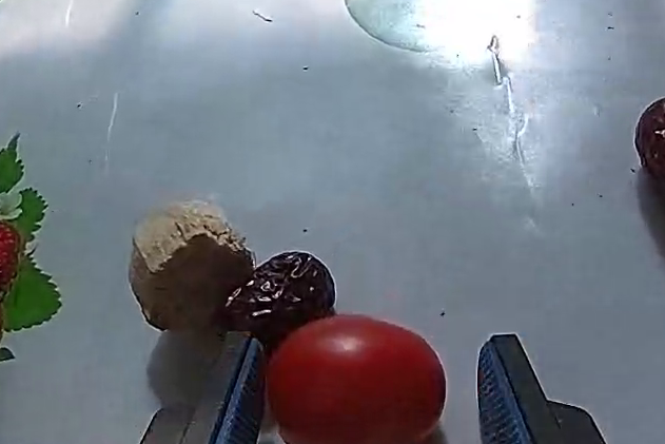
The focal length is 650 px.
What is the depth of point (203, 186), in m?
0.171
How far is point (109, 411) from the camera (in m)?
0.136
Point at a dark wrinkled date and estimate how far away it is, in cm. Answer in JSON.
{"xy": [285, 286], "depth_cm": 13.0}
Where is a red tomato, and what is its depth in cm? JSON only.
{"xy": [355, 381], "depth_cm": 10.5}
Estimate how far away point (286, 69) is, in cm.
19.2
